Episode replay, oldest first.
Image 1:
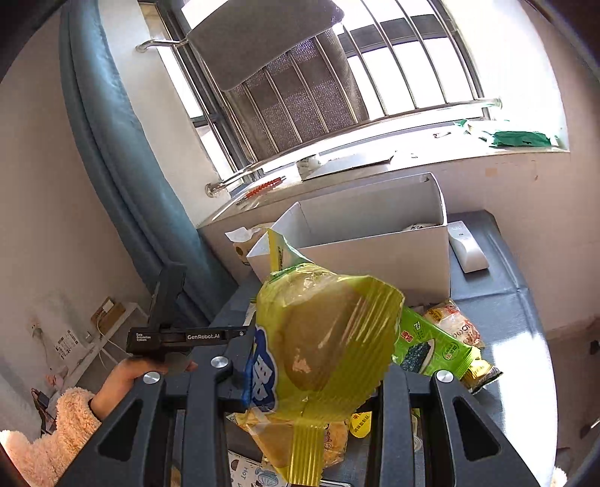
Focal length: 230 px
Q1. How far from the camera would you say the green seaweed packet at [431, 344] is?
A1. 7.4 inches or so.

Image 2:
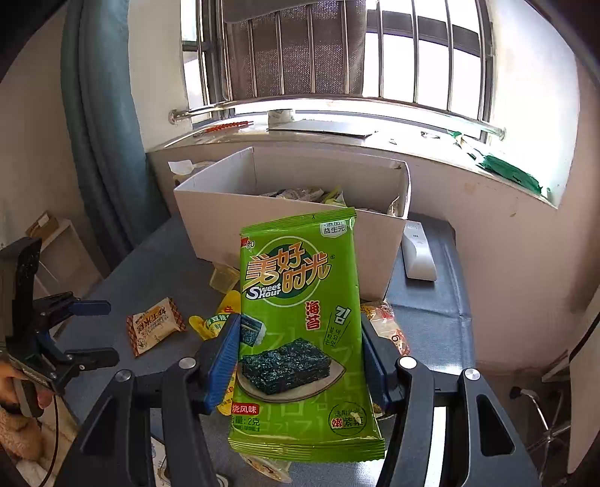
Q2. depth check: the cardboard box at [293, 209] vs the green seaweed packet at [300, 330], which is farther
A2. The cardboard box is further away.

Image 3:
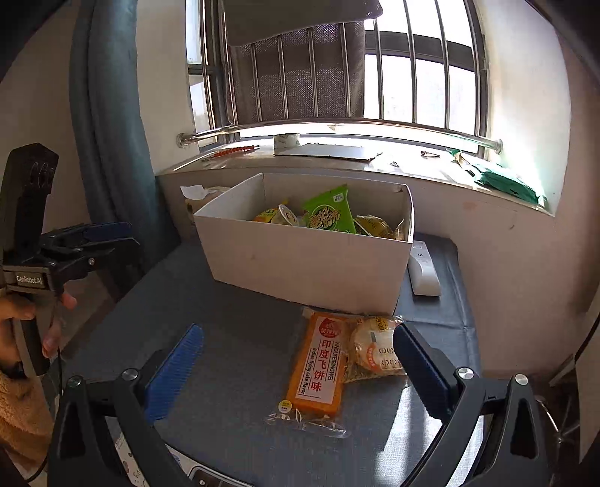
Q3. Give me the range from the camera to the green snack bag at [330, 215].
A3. Estimated at 12.5 inches.

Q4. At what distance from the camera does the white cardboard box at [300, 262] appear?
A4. Maybe 10.7 inches.

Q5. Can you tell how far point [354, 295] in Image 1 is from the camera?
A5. Point [354, 295] in Image 1 sits about 2.7 inches away.

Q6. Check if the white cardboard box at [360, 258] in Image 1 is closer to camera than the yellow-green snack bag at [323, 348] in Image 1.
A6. no

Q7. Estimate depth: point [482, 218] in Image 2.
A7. Approximately 14.5 inches.

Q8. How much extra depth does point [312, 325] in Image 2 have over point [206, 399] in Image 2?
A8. Point [312, 325] in Image 2 sits 1.6 inches further back.

